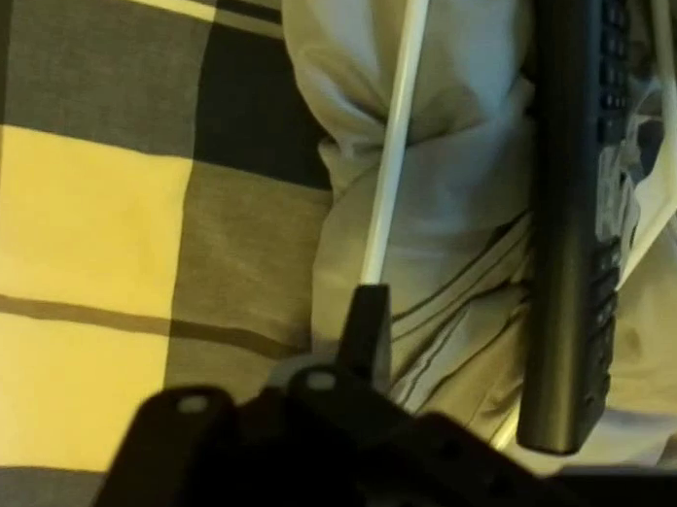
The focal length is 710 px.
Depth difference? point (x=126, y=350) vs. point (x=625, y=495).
about 26.1 cm
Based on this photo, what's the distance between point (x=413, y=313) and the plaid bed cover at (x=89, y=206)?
about 15.3 cm
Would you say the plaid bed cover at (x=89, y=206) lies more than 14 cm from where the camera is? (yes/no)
yes
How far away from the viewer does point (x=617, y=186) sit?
about 24.6 cm
